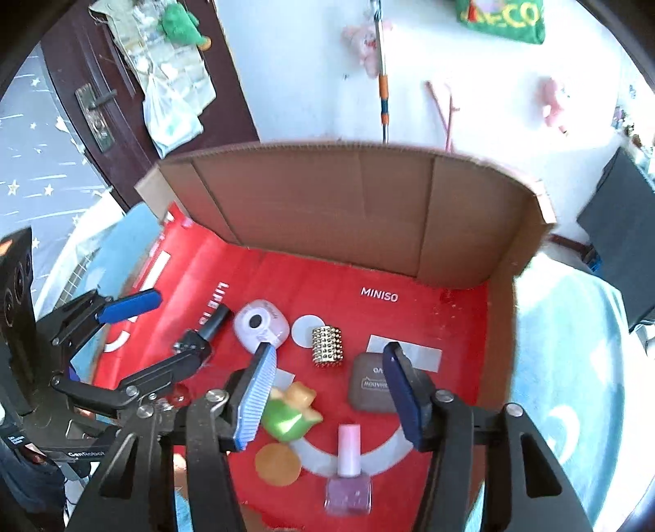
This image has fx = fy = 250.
With the gripper fingers opening to 10 mm, is the gold studded cylinder too wide to fit between them? Answer in JSON. -> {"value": true}
In the image, should the gold studded cylinder move up or down to reach the pink nail polish bottle? Answer in JSON. -> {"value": "down"}
In terms of distance from the camera, is the pink nail polish bottle closer or farther than the gold studded cylinder? Answer in JSON. -> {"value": "closer"}
